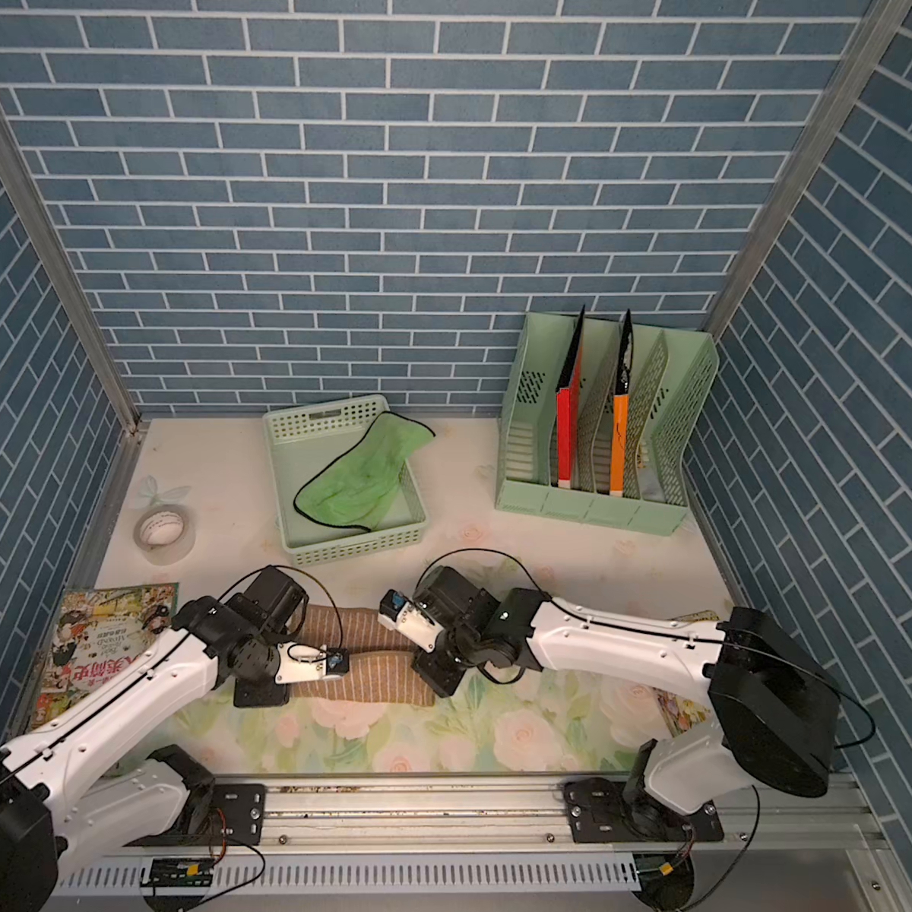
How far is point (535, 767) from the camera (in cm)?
79.4
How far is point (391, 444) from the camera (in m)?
1.09
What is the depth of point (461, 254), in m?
0.97
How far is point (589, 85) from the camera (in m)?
0.78
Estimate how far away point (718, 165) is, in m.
0.88
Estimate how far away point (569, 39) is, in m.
0.74
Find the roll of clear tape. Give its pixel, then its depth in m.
(163, 534), 1.025 m
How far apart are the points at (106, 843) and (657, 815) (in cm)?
59.6
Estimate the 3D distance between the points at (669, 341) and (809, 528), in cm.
37.8
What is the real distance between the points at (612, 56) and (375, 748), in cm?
101.3
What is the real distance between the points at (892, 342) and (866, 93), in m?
0.36
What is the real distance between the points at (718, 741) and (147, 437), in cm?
110.9
